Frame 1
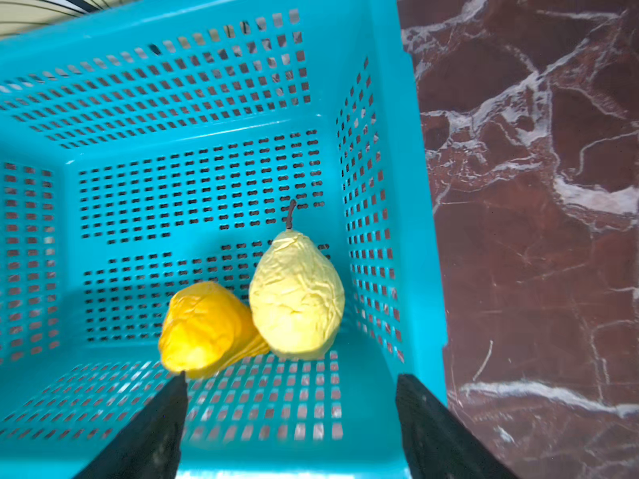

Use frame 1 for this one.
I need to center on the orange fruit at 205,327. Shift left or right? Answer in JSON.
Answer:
{"value": "left"}
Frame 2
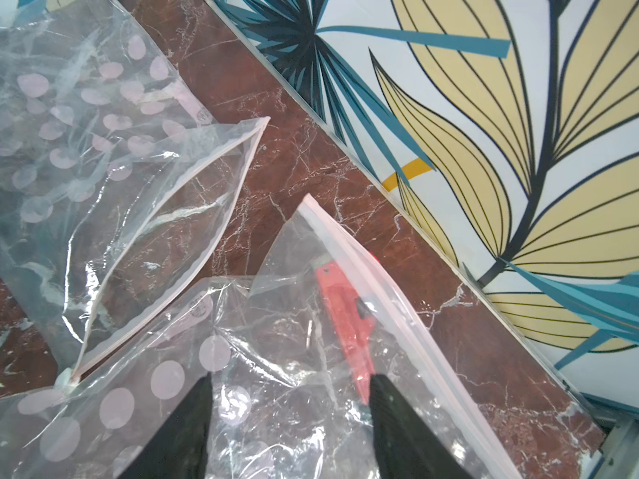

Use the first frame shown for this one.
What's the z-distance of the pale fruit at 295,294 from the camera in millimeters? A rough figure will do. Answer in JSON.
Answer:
{"value_mm": 180}
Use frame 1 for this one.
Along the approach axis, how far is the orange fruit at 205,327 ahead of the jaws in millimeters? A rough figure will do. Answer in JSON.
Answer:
{"value_mm": 79}
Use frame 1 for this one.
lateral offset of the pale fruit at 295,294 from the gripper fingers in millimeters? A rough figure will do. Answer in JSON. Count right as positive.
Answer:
{"right_mm": 2}
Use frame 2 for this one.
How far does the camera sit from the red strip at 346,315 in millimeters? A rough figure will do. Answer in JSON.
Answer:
{"value_mm": 231}
